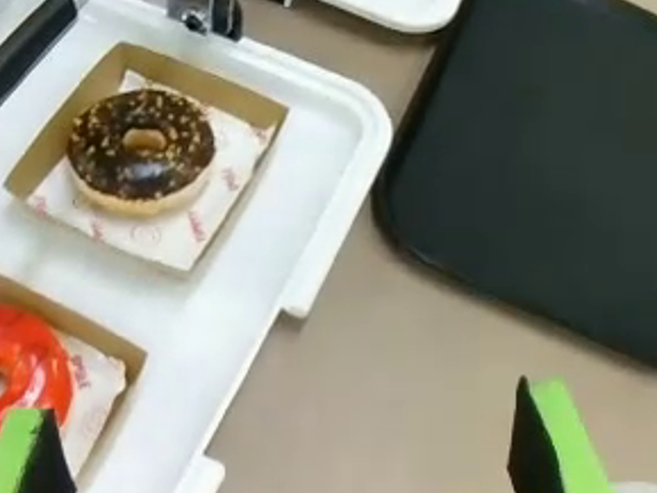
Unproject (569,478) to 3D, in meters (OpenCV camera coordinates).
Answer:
(0.035, 0.034, 0.113)

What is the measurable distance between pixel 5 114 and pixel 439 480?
0.372m

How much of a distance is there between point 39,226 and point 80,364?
0.349 feet

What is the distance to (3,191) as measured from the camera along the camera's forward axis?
0.497 m

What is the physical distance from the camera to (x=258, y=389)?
18.25 inches

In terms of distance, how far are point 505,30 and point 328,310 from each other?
306 millimetres

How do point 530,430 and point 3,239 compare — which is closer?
point 530,430

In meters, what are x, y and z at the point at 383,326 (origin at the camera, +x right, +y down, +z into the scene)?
(0.034, 0.049, 0.500)

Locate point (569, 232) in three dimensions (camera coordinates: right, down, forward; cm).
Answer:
(16.9, -0.8, 55.8)

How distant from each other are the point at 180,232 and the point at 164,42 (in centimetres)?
15.9

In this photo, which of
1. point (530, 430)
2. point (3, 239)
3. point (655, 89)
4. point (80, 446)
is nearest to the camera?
point (530, 430)

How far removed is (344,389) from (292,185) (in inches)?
5.61

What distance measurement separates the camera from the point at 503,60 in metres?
0.635

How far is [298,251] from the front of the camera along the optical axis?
51.0 cm

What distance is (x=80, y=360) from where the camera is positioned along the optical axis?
0.433 m

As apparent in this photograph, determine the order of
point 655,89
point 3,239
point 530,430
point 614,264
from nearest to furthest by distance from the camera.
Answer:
point 530,430, point 3,239, point 614,264, point 655,89

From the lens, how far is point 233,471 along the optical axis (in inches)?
17.16

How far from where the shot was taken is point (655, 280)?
1.800ft

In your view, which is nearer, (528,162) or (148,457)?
(148,457)

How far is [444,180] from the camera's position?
1.846ft

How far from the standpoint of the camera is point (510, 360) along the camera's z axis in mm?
502

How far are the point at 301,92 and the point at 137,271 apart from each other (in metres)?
0.176

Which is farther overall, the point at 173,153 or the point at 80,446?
the point at 173,153
